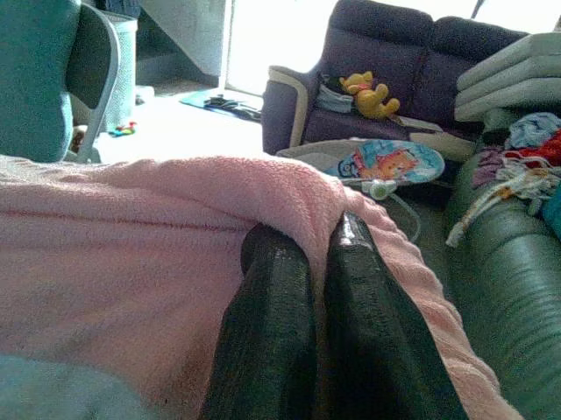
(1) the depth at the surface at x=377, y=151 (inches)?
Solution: The camera is separated from the surface at x=377, y=151 by 53.8 inches.
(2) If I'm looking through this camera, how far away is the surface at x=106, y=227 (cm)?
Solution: The camera sees the surface at x=106, y=227 at a depth of 10.3 centimeters.
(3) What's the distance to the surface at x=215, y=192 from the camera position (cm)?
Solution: The camera is separated from the surface at x=215, y=192 by 9.6 centimeters.
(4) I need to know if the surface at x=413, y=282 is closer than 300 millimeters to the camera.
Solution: Yep.
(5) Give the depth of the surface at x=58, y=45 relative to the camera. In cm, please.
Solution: In this image, the depth of the surface at x=58, y=45 is roughly 68.4 centimeters.
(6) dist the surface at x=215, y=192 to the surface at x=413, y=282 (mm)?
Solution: Straight-line distance, the surface at x=215, y=192 to the surface at x=413, y=282: 69 millimeters.
